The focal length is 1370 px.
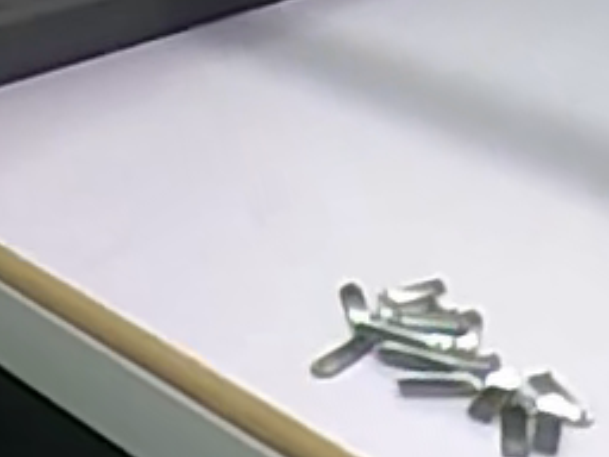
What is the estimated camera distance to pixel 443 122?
656mm

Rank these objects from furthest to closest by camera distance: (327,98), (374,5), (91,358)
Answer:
(374,5) > (327,98) > (91,358)

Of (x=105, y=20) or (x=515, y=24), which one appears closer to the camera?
(x=105, y=20)

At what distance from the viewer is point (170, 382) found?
49.2 cm

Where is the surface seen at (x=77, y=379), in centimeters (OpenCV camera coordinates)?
(-8.9, 5.9, 53.4)

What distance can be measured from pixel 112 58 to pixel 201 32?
0.07m

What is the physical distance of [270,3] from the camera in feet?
2.55

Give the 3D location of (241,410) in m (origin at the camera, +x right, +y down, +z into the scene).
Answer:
(-0.022, 0.062, 0.472)

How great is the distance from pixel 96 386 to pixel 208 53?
247 millimetres

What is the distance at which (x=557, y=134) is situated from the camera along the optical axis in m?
0.65

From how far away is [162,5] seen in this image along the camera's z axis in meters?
0.72

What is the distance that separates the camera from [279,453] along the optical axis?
46.4 cm

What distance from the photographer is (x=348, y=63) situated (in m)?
0.73

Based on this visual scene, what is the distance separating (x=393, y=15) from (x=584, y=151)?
0.24 metres

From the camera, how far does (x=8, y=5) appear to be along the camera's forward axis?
69.1 cm

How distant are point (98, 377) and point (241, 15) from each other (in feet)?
0.97

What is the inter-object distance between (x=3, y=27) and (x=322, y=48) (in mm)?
168

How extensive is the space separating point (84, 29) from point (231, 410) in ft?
0.91

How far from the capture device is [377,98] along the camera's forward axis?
27.14 inches

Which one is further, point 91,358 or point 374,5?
point 374,5

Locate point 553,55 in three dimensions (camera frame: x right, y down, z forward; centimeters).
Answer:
(15.5, -10.8, 87.7)

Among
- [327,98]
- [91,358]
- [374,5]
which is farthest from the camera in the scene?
[374,5]
